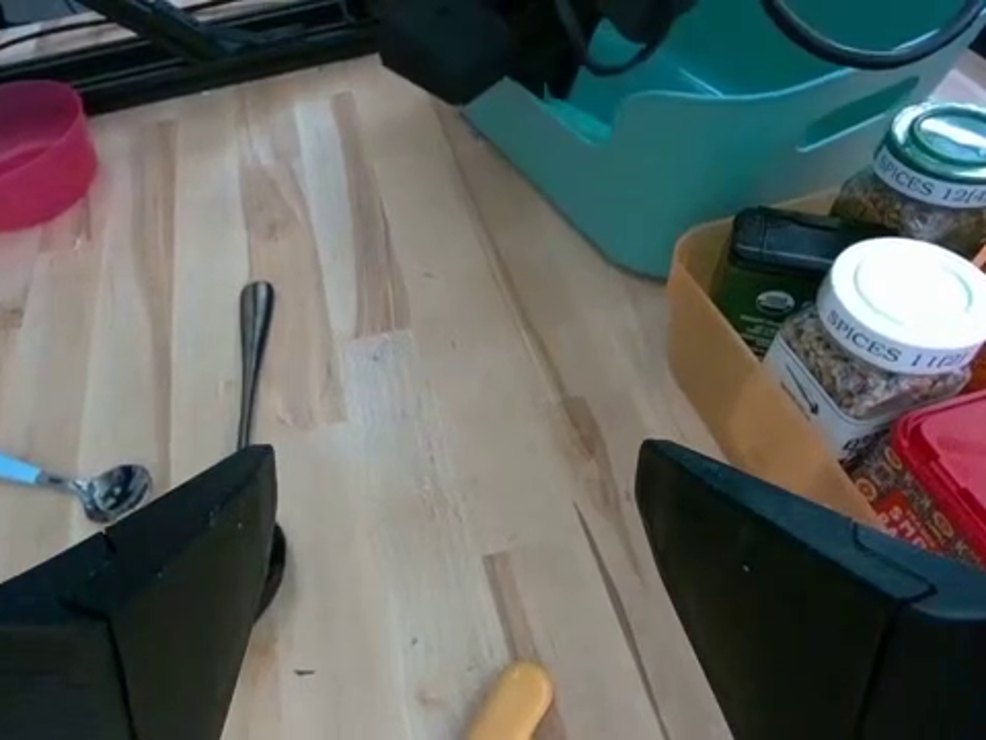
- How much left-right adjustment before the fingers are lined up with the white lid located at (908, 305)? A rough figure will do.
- From here, 14 centimeters right.
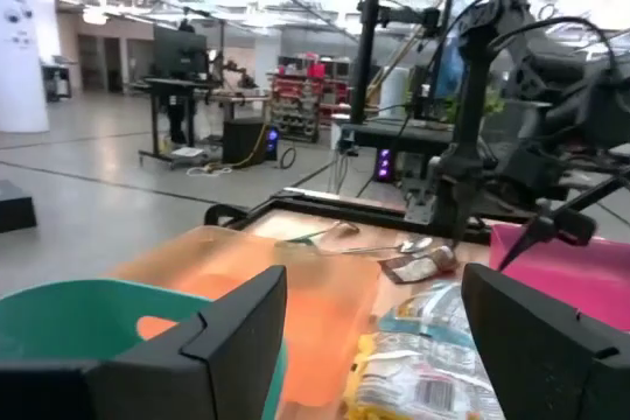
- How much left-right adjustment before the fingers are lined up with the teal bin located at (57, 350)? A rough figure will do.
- From here, 20 centimeters left.
